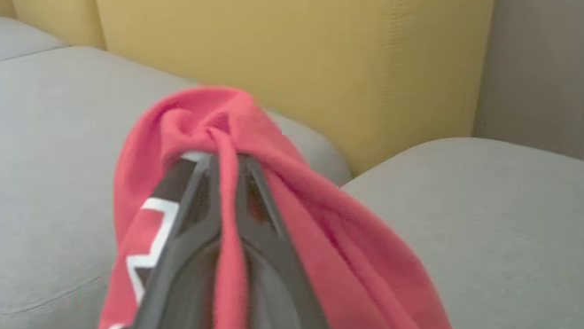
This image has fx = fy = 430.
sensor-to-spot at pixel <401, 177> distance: 54 cm.
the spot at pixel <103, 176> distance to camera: 55 cm.
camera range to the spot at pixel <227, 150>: 10 cm.
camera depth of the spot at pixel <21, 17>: 200 cm.
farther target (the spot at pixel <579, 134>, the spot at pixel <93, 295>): The spot at pixel <579, 134>.
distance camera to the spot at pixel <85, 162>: 57 cm.
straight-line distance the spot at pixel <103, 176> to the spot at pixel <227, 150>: 51 cm.
